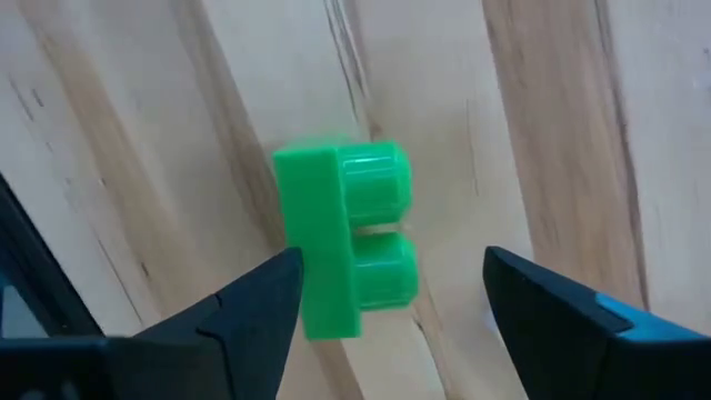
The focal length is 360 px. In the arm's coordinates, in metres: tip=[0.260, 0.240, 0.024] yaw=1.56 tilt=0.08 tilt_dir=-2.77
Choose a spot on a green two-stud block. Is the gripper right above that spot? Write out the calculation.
Green two-stud block: pixel (343, 240)
Going straight down, the gripper lands at: (395, 258)
Gap right in the image ~ -0.016 m
Gap up in the image ~ 0.008 m
Image right, in the arm's axes = (cos(yaw), sin(yaw)) = (cos(1.56), sin(1.56)) = (0.011, 1.000)
Image up, in the arm's axes = (-sin(yaw), cos(yaw)) = (-1.000, 0.011)
Move = gap right * image right + gap up * image up = -0.016 * (0.011, 1.000) + 0.008 * (-1.000, 0.011) = (-0.008, -0.016) m
Goal = tip + move = (0.260, 0.240) + (-0.008, -0.016) = (0.252, 0.224) m
Length of the move = sqrt((-0.008)**2 + (-0.016)**2) = 0.018 m
Lined up (within 0.02 m)? 0.018 < 0.02, so yes
